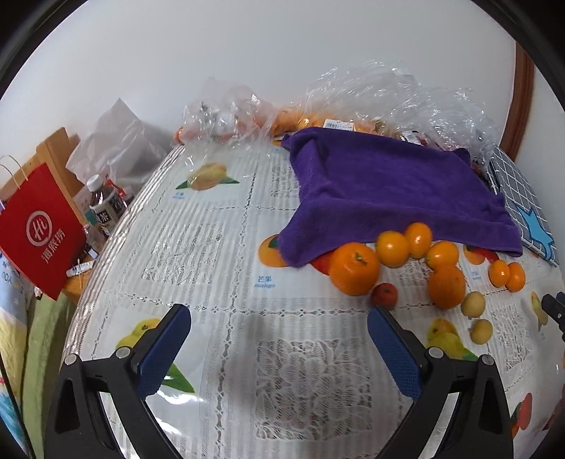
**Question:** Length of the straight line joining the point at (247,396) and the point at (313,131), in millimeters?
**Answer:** 355

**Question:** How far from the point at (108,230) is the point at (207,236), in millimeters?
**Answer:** 257

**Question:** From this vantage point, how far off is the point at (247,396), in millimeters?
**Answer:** 119

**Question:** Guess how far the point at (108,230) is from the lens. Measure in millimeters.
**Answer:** 308

